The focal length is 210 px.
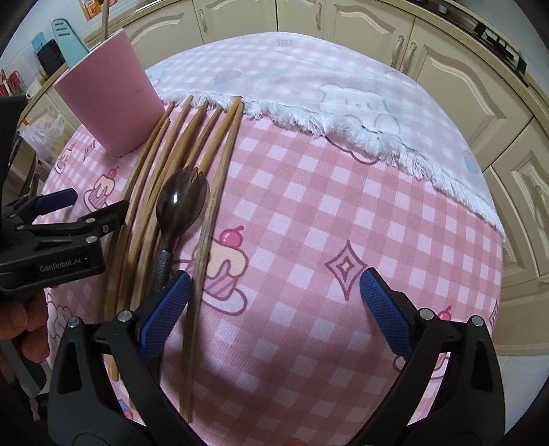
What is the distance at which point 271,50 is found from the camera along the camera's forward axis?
0.22 meters

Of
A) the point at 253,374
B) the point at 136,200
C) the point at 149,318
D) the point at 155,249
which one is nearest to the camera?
the point at 149,318

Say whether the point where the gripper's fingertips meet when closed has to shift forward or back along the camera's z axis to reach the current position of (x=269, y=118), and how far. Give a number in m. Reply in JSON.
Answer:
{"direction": "forward", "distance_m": 0.038}

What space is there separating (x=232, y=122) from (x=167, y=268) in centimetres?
12.6

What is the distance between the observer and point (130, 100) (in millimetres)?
133

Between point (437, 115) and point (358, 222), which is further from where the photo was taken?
point (437, 115)

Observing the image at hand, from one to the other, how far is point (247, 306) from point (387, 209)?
0.11 metres

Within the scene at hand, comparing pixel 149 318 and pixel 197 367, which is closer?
pixel 149 318

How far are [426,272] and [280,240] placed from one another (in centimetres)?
10.1

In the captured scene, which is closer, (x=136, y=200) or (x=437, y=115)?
(x=136, y=200)

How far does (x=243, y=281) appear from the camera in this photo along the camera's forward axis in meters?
0.12

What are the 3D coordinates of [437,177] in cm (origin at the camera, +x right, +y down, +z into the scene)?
(12.8, -2.7, 13.1)

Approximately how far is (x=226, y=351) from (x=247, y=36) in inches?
15.34

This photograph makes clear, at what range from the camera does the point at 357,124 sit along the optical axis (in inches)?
5.93

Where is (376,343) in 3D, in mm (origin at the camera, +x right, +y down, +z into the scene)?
(59, 78, 97)

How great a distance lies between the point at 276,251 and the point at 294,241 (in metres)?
0.01

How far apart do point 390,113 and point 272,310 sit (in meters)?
0.19

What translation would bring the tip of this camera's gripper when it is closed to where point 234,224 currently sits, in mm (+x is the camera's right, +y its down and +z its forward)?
(-28, -28, 3)

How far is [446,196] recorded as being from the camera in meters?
0.13

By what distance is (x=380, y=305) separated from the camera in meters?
0.09

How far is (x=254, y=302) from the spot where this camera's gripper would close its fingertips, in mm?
27

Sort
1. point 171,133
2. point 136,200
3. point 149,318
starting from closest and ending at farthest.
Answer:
point 149,318 < point 136,200 < point 171,133

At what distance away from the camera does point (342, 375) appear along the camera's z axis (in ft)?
0.30

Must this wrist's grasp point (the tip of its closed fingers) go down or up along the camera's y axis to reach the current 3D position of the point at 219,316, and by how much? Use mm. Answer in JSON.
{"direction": "down", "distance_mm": 25}

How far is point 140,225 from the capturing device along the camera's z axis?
12.8 cm

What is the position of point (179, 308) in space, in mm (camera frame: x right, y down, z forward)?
(-49, 49, 91)

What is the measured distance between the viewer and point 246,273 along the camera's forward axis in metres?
0.12
